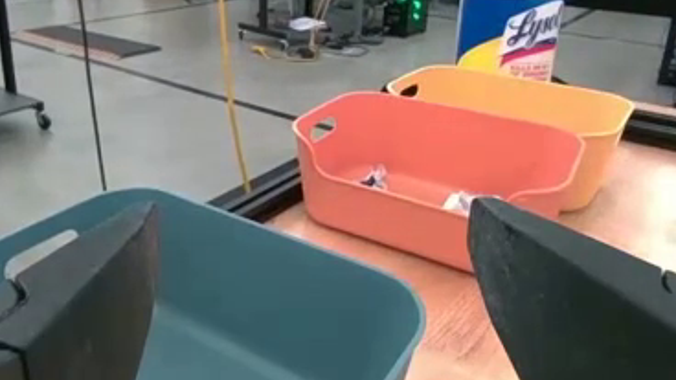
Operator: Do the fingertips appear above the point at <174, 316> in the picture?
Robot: Yes.
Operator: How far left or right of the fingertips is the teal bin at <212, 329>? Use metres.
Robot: Estimate: 0.036 m to the left.
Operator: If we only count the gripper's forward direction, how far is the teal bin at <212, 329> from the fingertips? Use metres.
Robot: Approx. 0.184 m.
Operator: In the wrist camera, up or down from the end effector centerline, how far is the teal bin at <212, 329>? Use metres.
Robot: Just 0.178 m down.
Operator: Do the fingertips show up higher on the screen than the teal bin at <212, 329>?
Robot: Yes.
